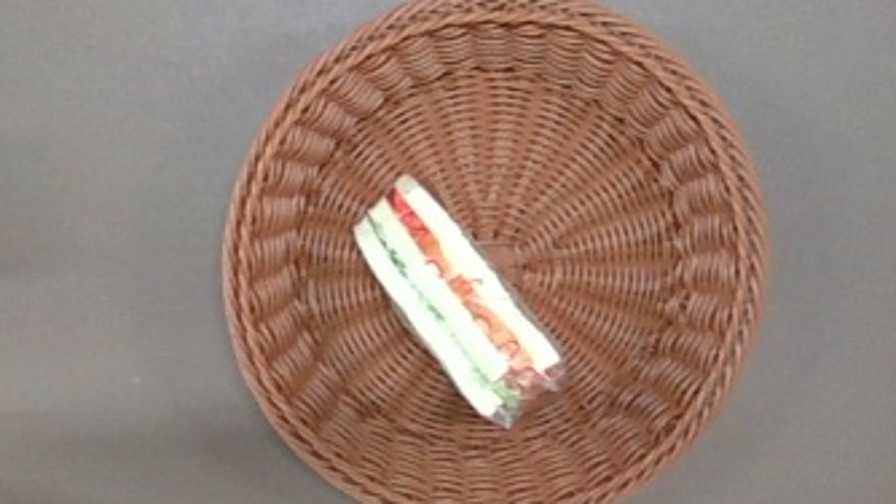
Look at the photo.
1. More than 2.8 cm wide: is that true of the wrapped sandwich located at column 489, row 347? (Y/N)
Y
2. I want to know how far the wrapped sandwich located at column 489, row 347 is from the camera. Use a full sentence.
The estimated depth of the wrapped sandwich located at column 489, row 347 from the camera is 51.1 cm.
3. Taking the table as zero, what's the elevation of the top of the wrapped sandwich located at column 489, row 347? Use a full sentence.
Measured up from the table, the highest point of the wrapped sandwich located at column 489, row 347 is at 12.7 cm.
